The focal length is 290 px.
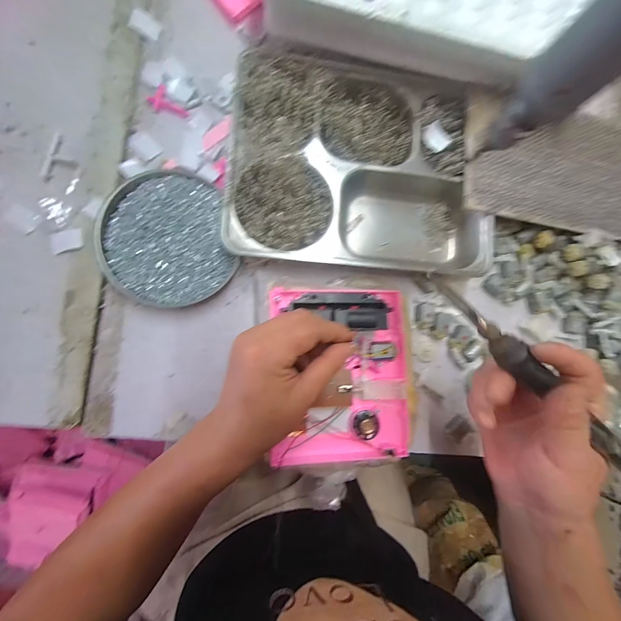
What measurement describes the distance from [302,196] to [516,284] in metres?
0.272

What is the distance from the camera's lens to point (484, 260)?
1.000ft

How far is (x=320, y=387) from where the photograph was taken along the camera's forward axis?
21.2 cm

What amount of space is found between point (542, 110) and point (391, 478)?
0.428 meters

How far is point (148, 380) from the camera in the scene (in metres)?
0.290

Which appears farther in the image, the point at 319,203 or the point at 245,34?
the point at 245,34

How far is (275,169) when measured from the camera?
0.884ft

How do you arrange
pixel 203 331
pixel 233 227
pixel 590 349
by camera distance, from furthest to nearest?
1. pixel 590 349
2. pixel 203 331
3. pixel 233 227

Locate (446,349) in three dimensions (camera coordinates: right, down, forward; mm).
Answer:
(160, 46, 335)

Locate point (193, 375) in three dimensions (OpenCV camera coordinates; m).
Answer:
(-0.124, 0.069, 0.303)

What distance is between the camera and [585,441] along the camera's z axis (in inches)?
6.90

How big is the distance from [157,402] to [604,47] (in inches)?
15.14

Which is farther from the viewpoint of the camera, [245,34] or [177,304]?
[245,34]

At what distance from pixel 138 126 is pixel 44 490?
0.693 m

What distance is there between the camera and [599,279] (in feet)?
1.081

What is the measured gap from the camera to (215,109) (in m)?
0.317

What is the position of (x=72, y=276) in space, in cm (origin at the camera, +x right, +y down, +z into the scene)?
(-23.5, -3.3, 28.2)

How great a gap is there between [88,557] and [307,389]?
0.208m

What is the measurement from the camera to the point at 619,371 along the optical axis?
0.324 metres

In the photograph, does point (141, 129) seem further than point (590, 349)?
No

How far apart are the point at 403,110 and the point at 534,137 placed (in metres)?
0.152

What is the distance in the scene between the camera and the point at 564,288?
1.122 ft

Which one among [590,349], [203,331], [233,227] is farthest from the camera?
[590,349]
